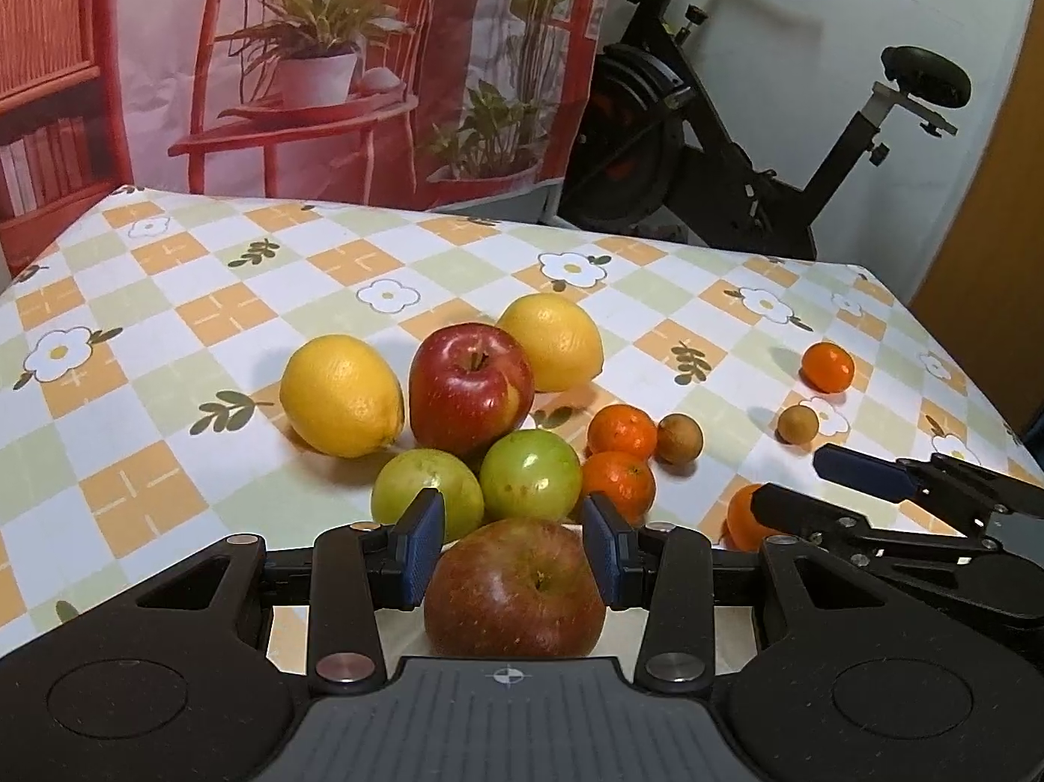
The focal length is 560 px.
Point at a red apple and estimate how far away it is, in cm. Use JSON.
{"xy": [469, 376], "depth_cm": 25.2}
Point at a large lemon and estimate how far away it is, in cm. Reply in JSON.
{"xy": [340, 393], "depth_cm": 24.4}
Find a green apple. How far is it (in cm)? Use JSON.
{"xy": [407, 474], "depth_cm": 22.0}
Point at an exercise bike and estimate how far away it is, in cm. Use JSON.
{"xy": [631, 166], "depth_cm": 134.2}
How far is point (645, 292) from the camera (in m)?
0.444
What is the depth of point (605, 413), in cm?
29.1
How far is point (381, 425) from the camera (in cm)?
25.0
